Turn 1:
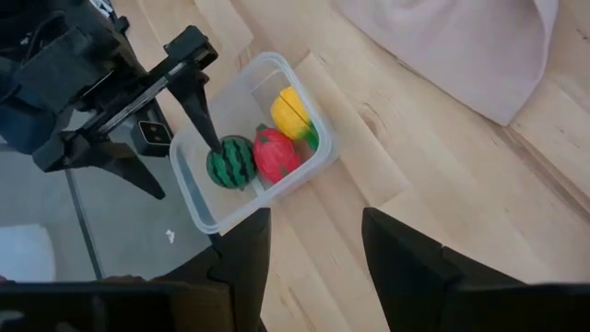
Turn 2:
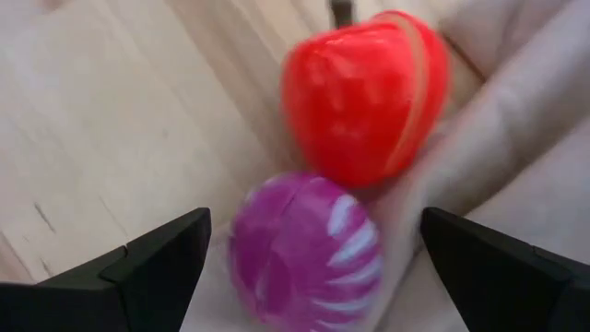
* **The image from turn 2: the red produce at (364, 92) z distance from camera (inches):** 3.6
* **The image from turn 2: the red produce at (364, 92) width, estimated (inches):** 2.2
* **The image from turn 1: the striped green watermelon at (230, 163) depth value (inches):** 13.2
